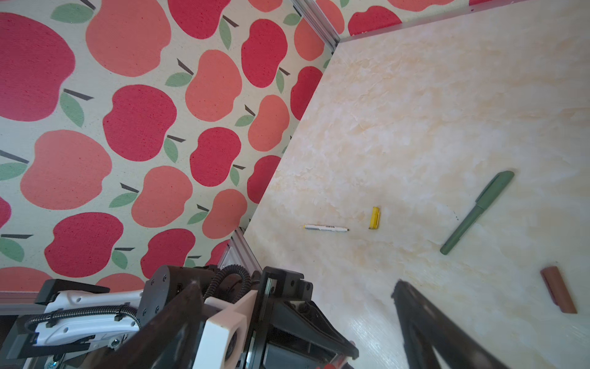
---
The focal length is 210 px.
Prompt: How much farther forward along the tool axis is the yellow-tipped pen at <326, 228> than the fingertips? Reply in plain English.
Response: I'd say 315 millimeters.

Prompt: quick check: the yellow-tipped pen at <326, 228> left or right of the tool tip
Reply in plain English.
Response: It's right for the yellow-tipped pen at <326, 228>.

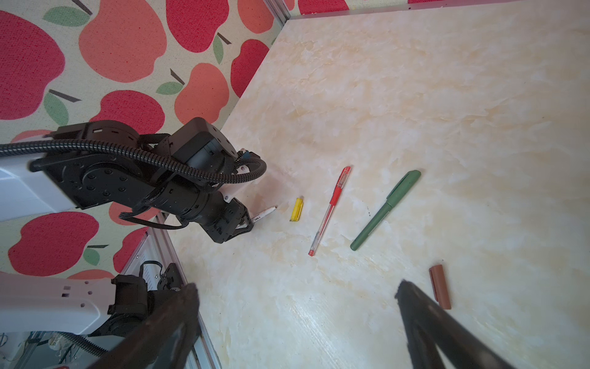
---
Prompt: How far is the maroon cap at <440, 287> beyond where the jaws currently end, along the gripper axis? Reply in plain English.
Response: 96 millimeters from the fingertips.

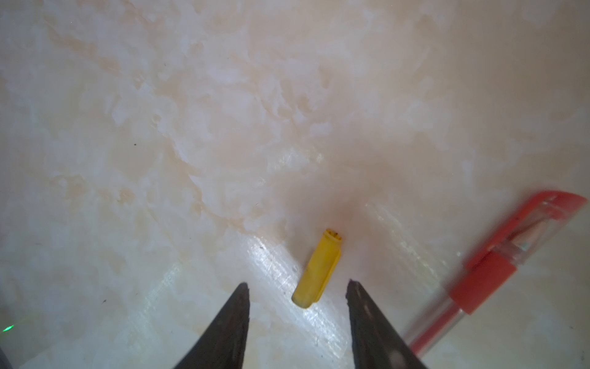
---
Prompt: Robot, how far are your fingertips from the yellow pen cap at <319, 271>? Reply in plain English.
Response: It measures 24 millimeters.

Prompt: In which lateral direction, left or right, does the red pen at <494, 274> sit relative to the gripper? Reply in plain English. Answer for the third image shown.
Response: Right, no doubt.

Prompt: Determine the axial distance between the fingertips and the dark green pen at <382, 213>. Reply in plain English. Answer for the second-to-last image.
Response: That'd be 179 millimeters.

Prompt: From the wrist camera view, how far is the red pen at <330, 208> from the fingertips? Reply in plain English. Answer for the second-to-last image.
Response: Something like 256 millimeters.

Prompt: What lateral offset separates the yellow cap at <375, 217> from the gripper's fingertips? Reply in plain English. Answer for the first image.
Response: Something like 150 millimeters right.

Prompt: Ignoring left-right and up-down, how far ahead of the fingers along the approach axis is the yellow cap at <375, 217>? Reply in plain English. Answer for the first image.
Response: 263 millimeters from the fingertips.

